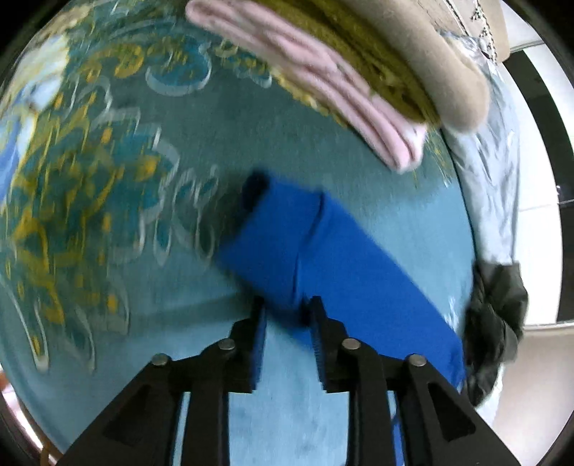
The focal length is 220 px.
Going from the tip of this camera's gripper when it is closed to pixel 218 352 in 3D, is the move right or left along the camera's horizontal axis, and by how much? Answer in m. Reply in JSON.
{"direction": "left", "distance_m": 0.024}

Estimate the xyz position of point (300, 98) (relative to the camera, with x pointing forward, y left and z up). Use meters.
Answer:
(0.159, -0.013, 0.129)

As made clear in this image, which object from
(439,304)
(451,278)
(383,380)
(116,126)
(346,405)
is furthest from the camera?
(451,278)

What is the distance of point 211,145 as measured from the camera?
11.7 cm

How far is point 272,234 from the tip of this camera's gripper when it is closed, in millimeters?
45

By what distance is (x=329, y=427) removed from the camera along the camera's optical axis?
139 millimetres

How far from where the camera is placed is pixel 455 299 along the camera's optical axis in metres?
0.292

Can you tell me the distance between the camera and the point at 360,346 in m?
0.073

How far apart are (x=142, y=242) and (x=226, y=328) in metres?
0.063

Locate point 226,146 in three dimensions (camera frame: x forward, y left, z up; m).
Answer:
(0.122, 0.036, 0.062)

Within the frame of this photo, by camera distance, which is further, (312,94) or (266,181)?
(312,94)

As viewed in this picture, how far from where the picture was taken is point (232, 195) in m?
0.121

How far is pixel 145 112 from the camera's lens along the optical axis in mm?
96

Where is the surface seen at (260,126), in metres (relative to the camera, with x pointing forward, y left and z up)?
(0.136, 0.017, 0.083)

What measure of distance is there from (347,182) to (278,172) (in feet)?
0.215

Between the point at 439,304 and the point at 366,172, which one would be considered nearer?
the point at 366,172

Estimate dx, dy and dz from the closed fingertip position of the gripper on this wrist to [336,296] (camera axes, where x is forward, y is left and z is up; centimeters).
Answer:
(0.9, -3.3, 0.3)

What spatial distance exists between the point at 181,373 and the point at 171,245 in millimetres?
65

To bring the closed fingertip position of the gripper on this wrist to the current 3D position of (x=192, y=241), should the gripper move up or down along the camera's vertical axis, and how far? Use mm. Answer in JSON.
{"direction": "up", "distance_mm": 38}

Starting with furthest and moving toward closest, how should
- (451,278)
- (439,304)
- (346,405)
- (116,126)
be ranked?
1. (451,278)
2. (439,304)
3. (346,405)
4. (116,126)

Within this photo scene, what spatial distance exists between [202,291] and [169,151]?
0.080 m

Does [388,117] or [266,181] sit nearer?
[266,181]

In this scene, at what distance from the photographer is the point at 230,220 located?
0.119 meters

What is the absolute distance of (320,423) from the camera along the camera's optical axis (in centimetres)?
13.5

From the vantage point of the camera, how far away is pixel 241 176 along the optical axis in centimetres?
12.5

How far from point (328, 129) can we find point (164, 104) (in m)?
0.132

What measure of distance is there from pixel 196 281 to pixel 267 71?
0.580 ft
